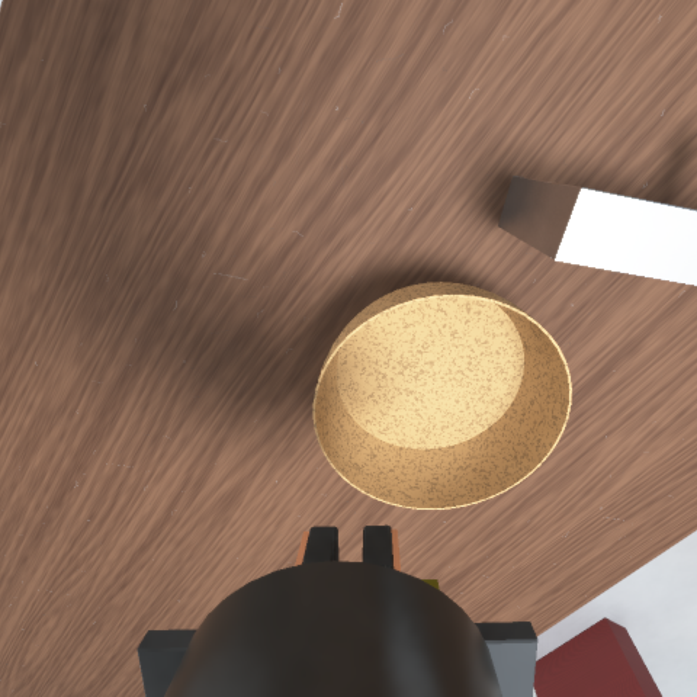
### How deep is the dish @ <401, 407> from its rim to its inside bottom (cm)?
4.1 centimetres

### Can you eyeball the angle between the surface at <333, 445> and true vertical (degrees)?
5 deg

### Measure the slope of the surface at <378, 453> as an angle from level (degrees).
74 deg

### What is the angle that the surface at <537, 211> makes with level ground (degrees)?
90 deg

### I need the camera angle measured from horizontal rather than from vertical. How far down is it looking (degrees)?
64 deg

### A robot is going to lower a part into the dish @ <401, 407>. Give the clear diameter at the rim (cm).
12.6 centimetres

